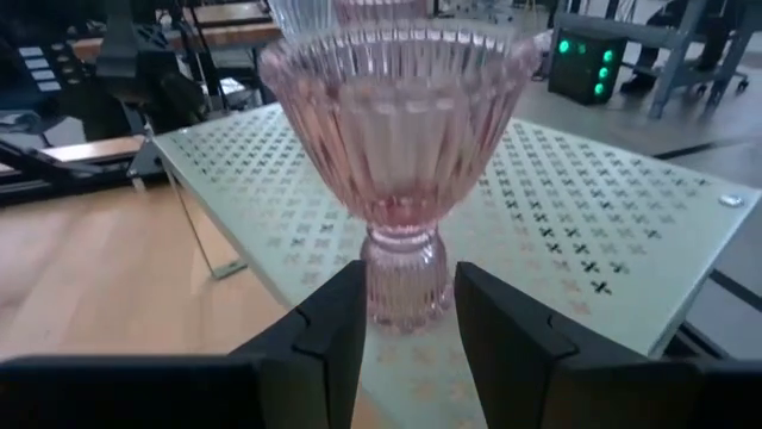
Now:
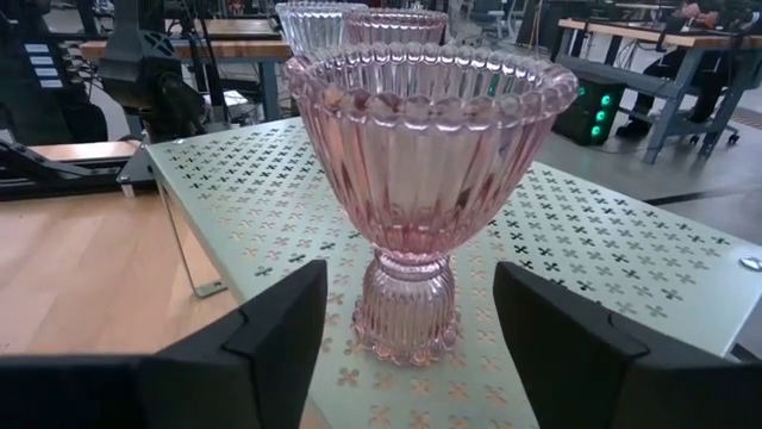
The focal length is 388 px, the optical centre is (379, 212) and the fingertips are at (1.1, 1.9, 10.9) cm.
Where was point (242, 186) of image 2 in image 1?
[247, 168]
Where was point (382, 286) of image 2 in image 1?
[377, 260]
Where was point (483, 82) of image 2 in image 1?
[456, 57]
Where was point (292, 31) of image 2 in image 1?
[281, 13]
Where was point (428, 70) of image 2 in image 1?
[402, 49]
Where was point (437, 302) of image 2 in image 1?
[430, 270]
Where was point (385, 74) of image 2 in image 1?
[359, 57]
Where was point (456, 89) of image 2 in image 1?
[428, 67]
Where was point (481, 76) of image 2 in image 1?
[453, 51]
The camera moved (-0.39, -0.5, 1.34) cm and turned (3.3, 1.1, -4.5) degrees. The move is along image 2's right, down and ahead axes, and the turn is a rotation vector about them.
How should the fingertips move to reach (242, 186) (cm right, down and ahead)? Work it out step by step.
Match in image 1: (247, 168)
Lens distortion: small
With the camera's turn undone = (247, 168) rotated by (-3.3, -1.1, 4.5) degrees = (242, 180)
Parallax in y = 180 − 186 = -6 px, too small to triangulate
Estimated depth ≈ 22.6 cm
Right of the camera = (x − centre x) × depth ÷ focal length = (242 − 379) × 22.6 ÷ 388 = -8.0 cm
Down from the camera = (y − centre y) × depth ÷ focal length = (186 − 212) × 22.6 ÷ 388 = -1.5 cm
From the fingertips = (right, down, depth) − fingertips = (-8.0, -1.5, 22.6) − (1.1, 1.9, 10.9) = (-9.1, -3.4, 11.7) cm
Would closing now pinch that exact spot? no
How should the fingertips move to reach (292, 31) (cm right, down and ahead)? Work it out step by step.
Match in image 1: (281, 13)
Lens distortion: small
With the camera's turn undone = (281, 13) rotated by (-3.3, -1.1, 4.5) degrees = (291, 32)
Parallax in x = 291 − 292 = -1 px, too small to triangulate
Estimated depth ≈ 28.2 cm
Right of the camera ≈ -6.4 cm
Down from the camera ≈ -13.3 cm
From the fingertips = (right, down, depth) − fingertips = (-6.4, -13.3, 28.2) − (1.1, 1.9, 10.9) = (-7.5, -15.2, 17.3) cm
Would closing now pinch that exact spot? no
